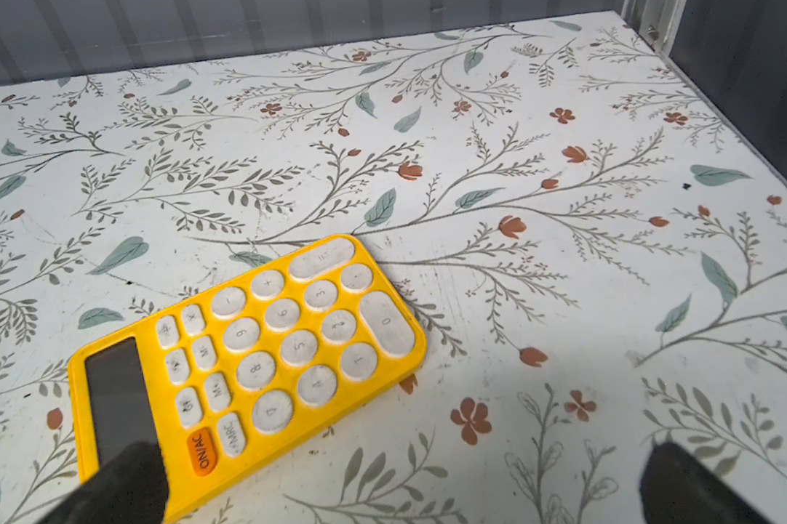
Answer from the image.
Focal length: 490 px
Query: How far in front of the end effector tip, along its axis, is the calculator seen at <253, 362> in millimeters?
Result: 96
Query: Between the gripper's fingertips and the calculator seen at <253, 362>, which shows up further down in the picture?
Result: the gripper's fingertips
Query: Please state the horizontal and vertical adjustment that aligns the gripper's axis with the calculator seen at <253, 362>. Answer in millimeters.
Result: left: 63; down: 69
